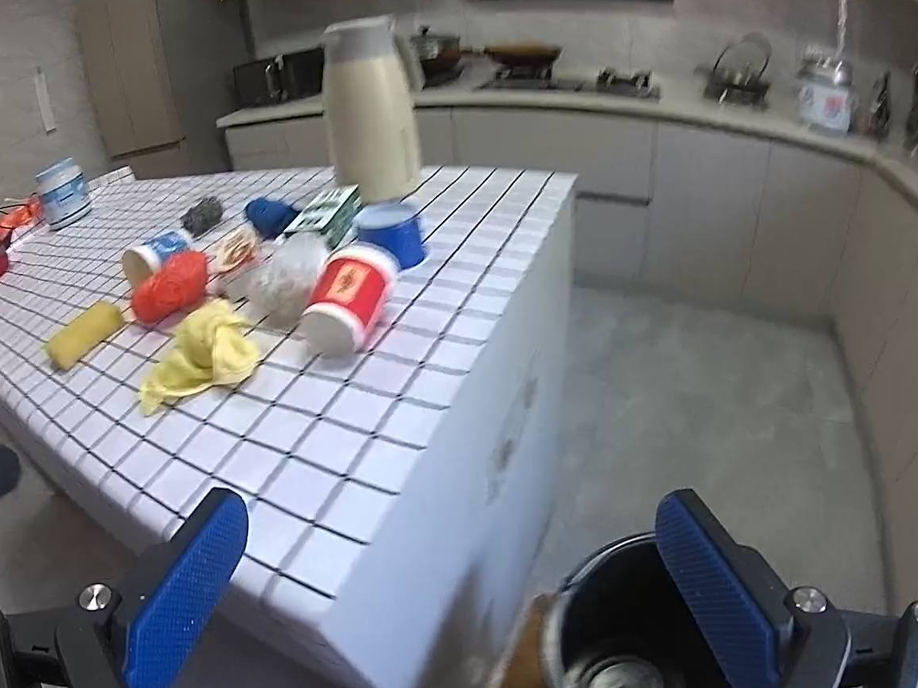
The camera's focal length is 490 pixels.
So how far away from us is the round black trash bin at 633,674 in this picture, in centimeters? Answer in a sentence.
The round black trash bin at 633,674 has a depth from the camera of 52 cm.
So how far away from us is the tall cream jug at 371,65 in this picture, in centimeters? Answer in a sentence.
The tall cream jug at 371,65 has a depth from the camera of 55 cm.
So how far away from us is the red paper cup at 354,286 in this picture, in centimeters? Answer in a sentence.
The red paper cup at 354,286 has a depth from the camera of 38 cm.
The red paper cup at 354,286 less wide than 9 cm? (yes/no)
Yes.
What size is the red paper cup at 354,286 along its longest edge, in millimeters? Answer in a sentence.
The span of the red paper cup at 354,286 along its longest direction is 101 mm.
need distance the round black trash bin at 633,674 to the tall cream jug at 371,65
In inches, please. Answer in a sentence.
The Euclidean distance from the round black trash bin at 633,674 to the tall cream jug at 371,65 measures 34 in.
